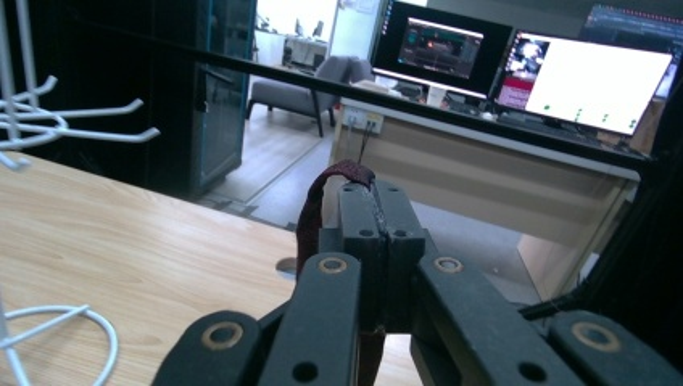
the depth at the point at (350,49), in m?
4.569m

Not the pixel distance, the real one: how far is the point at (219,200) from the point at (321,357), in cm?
201.1cm

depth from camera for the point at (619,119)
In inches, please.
59.9in

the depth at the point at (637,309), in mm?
1037mm

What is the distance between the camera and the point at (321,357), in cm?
5.0cm

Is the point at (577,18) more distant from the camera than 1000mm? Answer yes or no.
yes

